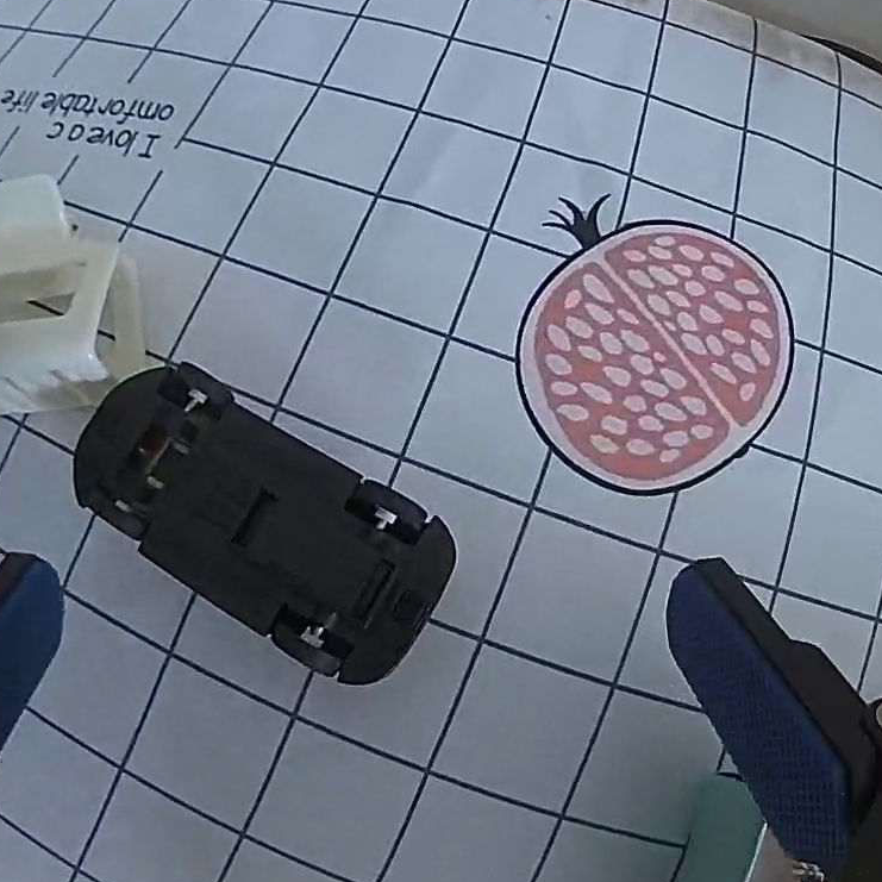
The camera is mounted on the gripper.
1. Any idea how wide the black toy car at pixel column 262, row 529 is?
3.4 centimeters wide.
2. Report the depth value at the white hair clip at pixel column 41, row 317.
It's roughly 14.4 centimeters from the lens.
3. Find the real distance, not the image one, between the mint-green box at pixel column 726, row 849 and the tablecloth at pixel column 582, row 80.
Roughly 18.8 centimeters in a straight line.
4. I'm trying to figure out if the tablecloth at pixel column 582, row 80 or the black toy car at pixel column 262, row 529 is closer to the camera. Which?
The black toy car is nearer the lens.
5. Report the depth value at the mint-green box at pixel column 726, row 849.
Roughly 9.5 centimeters from the viewpoint.
